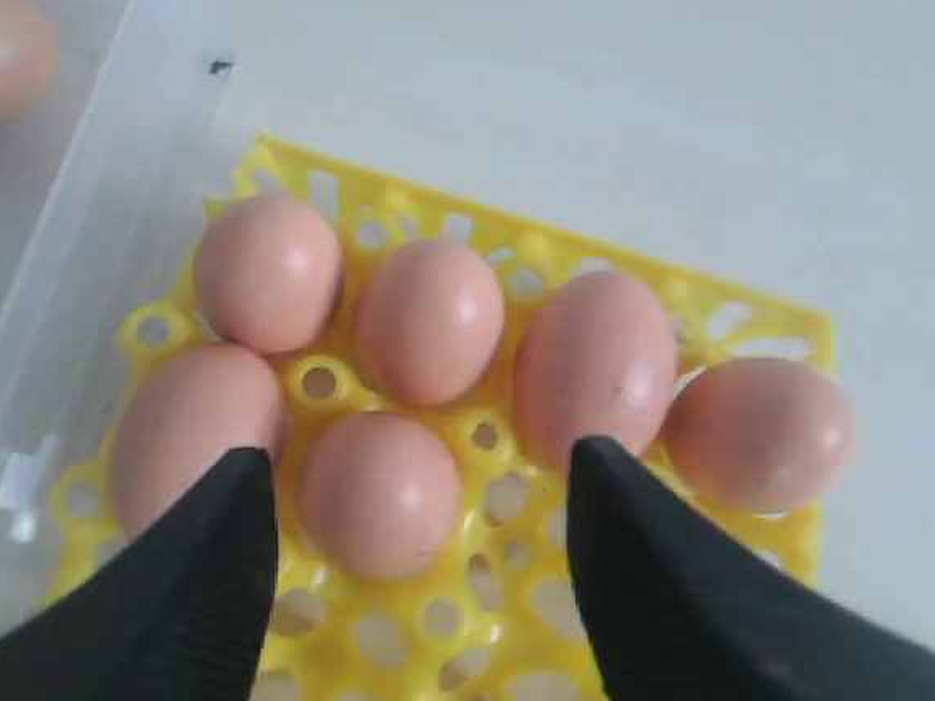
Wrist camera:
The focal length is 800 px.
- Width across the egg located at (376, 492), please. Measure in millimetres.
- 41 millimetres.
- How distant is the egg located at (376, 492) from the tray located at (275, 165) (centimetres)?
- 12.0 centimetres.
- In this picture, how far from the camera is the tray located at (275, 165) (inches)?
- 10.4 inches.
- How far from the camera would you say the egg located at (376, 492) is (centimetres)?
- 19.0 centimetres.
